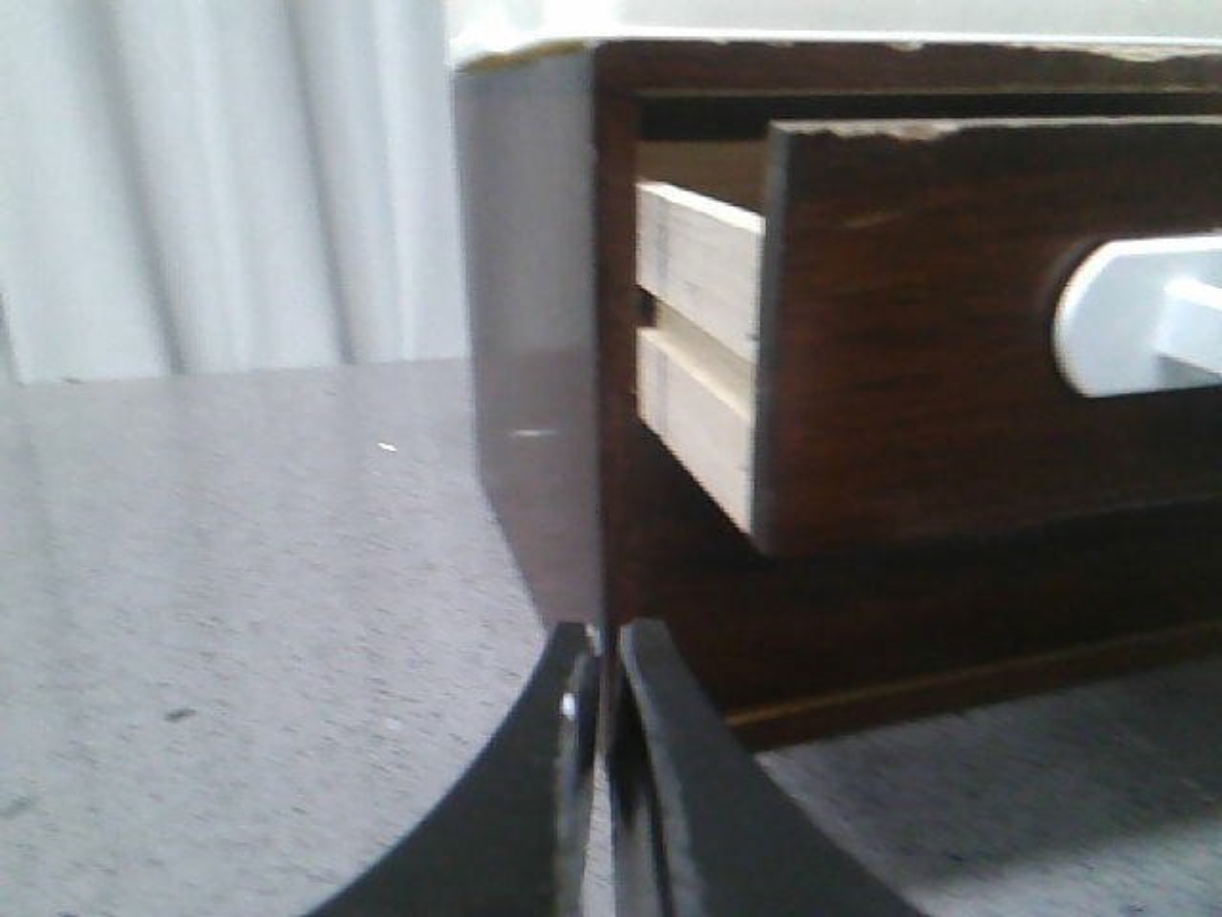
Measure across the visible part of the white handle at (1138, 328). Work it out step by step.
Actual size ≈ 2.9 cm
Edges: (1133, 239), (1143, 392)
Size in the image = sqrt((1143 - 1133)^2 + (392 - 239)^2) = 153 px
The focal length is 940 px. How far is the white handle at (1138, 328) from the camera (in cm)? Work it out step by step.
Distance from the camera = focal length * actual size / size in the image = 940 * 2.9 / 153 = 17.8 cm
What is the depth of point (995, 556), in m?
0.30
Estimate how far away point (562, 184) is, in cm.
26.2
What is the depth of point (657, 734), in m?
0.09
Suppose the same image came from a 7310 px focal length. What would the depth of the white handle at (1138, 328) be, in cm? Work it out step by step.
Distance from the camera = focal length * actual size / size in the image = 7310 * 2.9 / 153 = 138.6 cm
